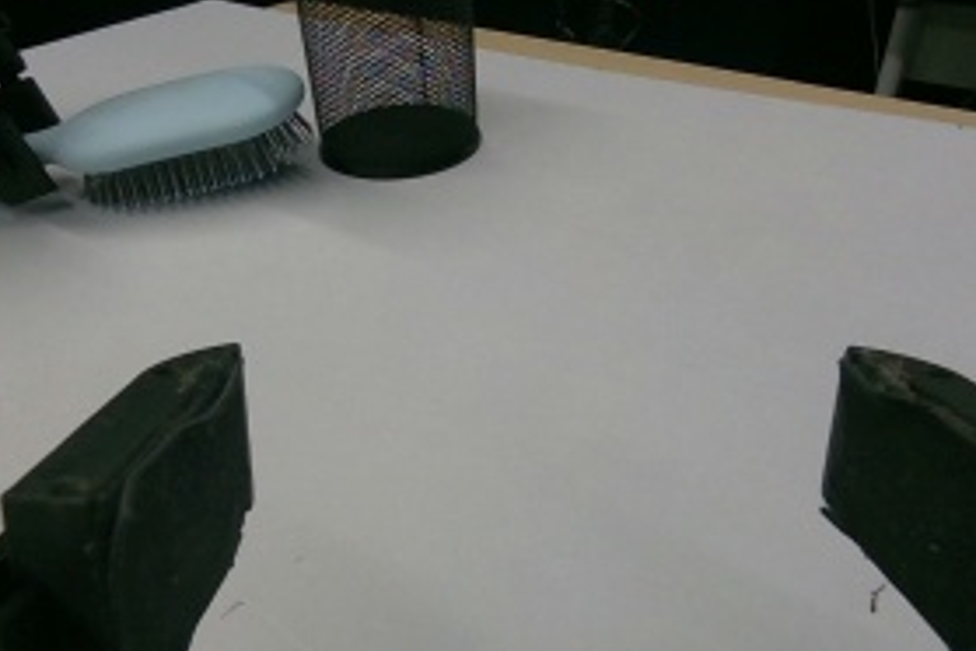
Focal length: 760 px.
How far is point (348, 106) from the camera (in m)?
0.346
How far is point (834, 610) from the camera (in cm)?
17.2
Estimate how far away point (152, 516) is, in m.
0.066
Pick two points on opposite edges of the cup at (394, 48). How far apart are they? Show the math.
True span ≈ 7.4 cm
Opposite edges: (306, 52), (470, 46)
Span in pixels = √((470 − 306)² + (52 − 46)²) = 164 px
